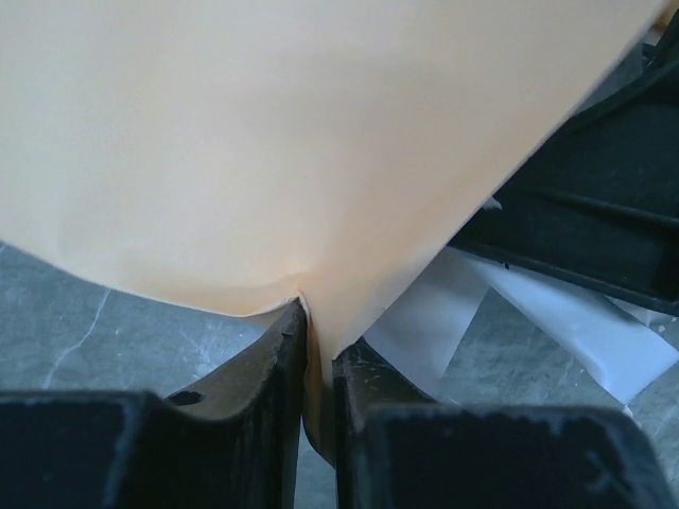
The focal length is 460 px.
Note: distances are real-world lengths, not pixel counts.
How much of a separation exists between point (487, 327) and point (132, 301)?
0.707ft

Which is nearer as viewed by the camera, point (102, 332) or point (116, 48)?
point (116, 48)

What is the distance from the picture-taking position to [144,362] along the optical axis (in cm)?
28.3

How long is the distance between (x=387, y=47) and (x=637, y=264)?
0.412ft

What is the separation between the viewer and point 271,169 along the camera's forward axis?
0.208m

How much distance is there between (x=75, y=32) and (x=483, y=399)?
303 millimetres

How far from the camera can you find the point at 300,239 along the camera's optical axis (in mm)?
204

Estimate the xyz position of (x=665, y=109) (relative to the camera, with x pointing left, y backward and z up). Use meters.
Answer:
(-0.090, -0.125, 0.040)

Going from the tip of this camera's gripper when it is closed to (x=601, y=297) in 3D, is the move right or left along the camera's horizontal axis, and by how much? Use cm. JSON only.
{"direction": "right", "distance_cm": 9.1}

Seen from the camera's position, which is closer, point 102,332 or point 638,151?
point 638,151

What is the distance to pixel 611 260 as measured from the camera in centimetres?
13.5

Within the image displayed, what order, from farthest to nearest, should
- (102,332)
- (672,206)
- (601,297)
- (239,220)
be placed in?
(102,332)
(239,220)
(601,297)
(672,206)

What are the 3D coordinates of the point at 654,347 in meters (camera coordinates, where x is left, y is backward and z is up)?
(-0.100, -0.145, -0.030)

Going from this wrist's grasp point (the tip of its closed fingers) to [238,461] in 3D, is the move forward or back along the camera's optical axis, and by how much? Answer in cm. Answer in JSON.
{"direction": "back", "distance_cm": 10.0}

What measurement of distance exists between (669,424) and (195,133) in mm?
323

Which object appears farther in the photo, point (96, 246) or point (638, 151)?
point (96, 246)

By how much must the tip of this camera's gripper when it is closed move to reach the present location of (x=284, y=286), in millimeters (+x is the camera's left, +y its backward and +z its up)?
(18, -57, 4)

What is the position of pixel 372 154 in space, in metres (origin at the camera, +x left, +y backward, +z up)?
(-0.014, -0.194, 0.042)

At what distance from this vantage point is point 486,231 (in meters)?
0.148

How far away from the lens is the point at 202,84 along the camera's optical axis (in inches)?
8.45

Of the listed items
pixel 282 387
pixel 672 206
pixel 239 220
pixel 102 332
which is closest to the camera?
pixel 282 387

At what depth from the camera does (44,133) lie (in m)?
0.231

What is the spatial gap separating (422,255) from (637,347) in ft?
0.252

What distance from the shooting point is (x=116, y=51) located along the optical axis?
224mm

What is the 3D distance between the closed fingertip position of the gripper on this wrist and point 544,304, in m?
0.075

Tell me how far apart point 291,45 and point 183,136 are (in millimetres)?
66

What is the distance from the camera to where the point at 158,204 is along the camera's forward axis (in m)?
0.219
